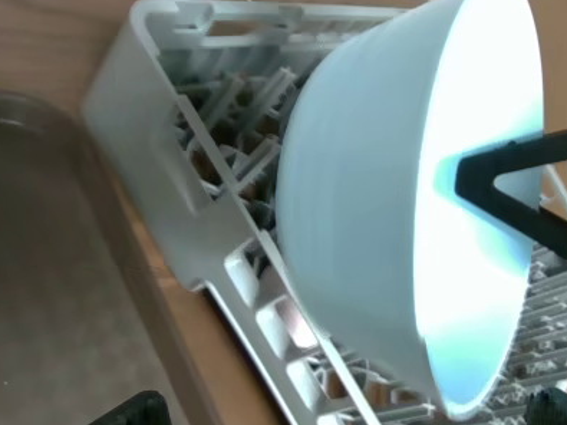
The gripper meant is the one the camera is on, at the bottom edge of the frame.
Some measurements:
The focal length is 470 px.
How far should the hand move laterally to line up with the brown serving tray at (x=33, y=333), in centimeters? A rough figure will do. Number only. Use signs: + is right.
-18
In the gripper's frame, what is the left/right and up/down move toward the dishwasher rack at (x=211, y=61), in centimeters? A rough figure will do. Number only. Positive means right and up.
-11, 4
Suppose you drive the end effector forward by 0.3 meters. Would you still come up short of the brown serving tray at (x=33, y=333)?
No.
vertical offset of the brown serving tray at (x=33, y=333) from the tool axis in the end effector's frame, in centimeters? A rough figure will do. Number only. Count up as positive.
-9
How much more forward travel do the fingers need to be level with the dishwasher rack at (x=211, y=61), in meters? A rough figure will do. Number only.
0.33
